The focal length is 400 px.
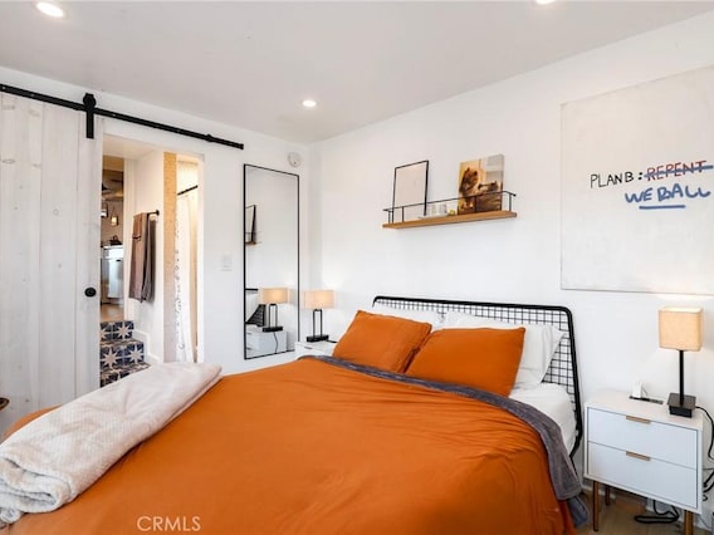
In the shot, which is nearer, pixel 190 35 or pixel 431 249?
pixel 190 35

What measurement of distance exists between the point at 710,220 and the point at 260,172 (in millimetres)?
3358

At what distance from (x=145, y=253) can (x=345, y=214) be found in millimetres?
2529

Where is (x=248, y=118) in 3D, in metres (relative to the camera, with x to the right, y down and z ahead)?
(-0.94, -1.28, 3.50)

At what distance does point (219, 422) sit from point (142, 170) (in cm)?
437

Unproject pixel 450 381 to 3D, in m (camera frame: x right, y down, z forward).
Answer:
(0.50, 0.61, 2.15)

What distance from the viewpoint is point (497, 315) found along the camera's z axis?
8.87ft

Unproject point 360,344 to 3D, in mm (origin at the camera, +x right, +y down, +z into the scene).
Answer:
(23, 517, 2693)

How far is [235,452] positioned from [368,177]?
2.76 m

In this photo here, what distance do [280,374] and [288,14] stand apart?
1.97m

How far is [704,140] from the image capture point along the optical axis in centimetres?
198

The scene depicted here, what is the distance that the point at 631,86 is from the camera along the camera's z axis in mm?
2219

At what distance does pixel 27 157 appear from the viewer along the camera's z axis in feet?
8.67

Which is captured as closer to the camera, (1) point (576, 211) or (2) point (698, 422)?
(2) point (698, 422)

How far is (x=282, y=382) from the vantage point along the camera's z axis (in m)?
2.25

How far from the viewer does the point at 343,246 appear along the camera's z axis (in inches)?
153

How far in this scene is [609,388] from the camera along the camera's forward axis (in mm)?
2252

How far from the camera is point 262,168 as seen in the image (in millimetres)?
3896

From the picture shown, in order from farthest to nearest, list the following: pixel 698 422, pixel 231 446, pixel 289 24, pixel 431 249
1. pixel 431 249
2. pixel 289 24
3. pixel 698 422
4. pixel 231 446

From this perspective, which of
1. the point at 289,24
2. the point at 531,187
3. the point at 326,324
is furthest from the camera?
the point at 326,324

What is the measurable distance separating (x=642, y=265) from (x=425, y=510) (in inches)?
73.4

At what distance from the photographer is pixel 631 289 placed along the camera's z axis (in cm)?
219
